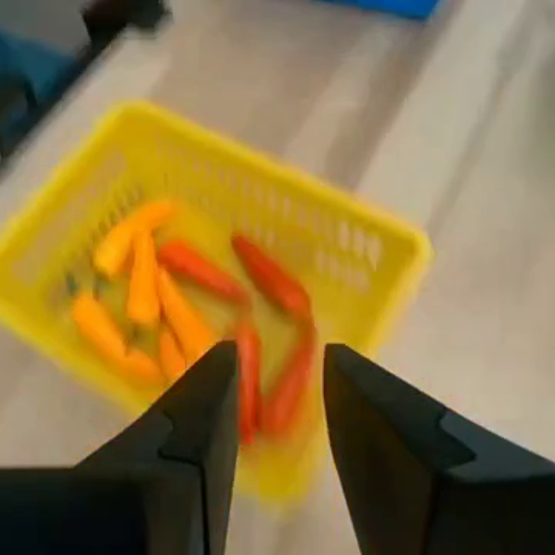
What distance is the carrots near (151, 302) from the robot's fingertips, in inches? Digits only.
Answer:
5.1
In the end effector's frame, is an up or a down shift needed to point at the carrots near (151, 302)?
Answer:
down
